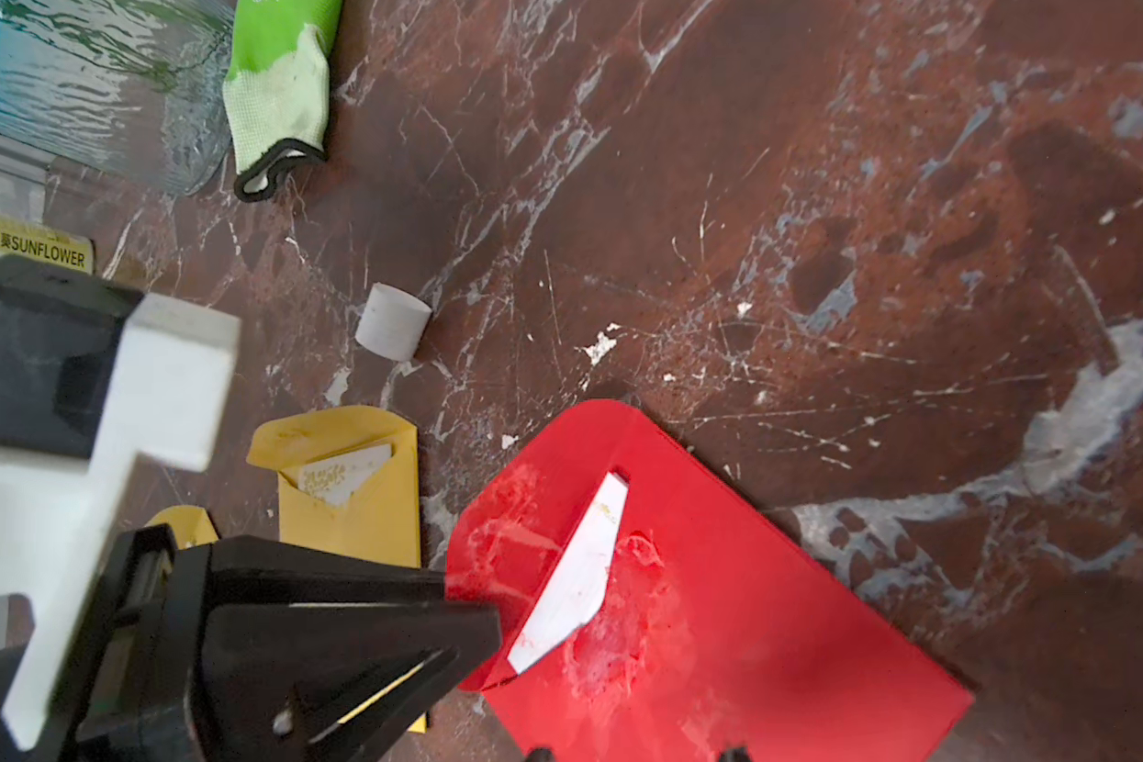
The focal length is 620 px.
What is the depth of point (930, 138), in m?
0.156
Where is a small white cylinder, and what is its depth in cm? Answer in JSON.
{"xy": [393, 322], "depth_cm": 24.8}
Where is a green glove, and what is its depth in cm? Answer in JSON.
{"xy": [287, 9], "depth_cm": 34.2}
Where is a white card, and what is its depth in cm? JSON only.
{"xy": [578, 573], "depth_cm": 19.5}
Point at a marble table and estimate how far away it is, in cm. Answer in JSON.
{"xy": [1011, 246], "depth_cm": 14.4}
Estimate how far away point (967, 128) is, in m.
0.152
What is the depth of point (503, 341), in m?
0.236
